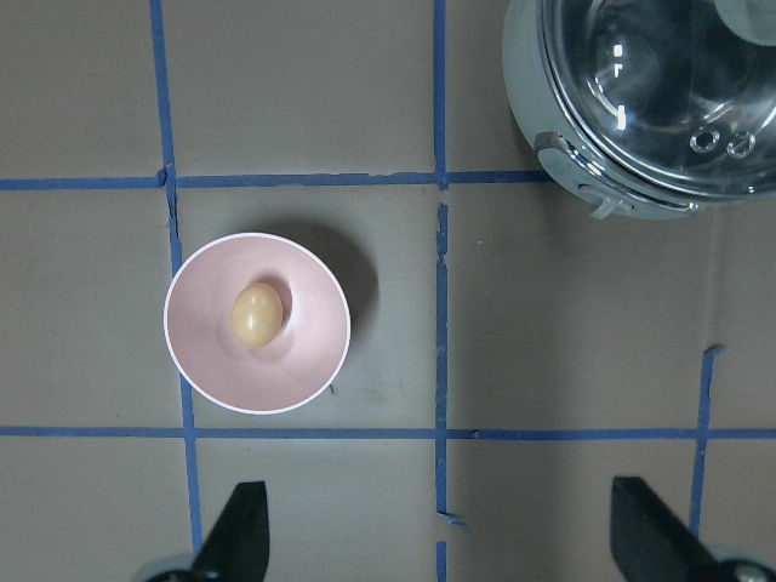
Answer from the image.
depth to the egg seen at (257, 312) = 0.472 m
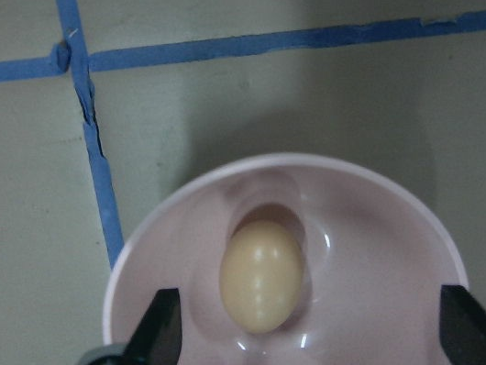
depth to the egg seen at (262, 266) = 0.202 m
